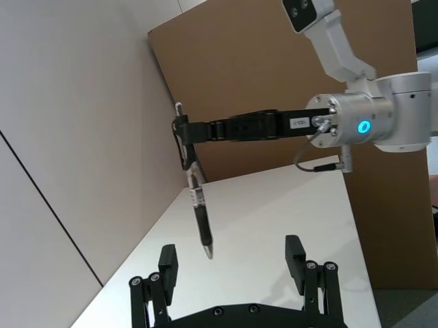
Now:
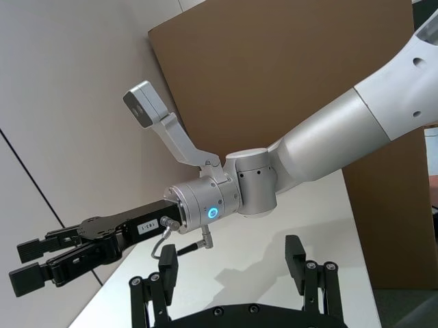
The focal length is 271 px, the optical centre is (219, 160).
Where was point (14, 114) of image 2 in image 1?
[14, 116]
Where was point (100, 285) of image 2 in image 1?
[101, 286]
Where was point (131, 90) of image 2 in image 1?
moved
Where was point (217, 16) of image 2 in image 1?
[217, 17]
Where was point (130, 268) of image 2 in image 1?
[130, 268]
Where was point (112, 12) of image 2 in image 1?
[112, 13]
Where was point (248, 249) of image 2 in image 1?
[248, 249]
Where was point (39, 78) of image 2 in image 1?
[39, 80]
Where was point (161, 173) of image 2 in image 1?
[161, 174]
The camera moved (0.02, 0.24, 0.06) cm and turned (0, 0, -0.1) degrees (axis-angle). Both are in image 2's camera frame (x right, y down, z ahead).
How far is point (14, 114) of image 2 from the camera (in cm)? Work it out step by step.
Same point in image 1: (14, 116)
Lens distortion: small
Corrected for the turn = (14, 116) rotated by (0, 0, 0.1) degrees = (14, 116)
Shift in y = 116 - 114 = 2 px, too small to triangulate
Estimated depth ≈ 48.1 cm
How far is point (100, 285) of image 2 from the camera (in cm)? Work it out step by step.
Same point in image 1: (101, 286)
Lens distortion: small
Corrected for the turn = (101, 286) rotated by (0, 0, 0.1) degrees = (101, 286)
Shift in x = 101 - 100 = 1 px, too small to triangulate
Estimated depth ≈ 56.7 cm
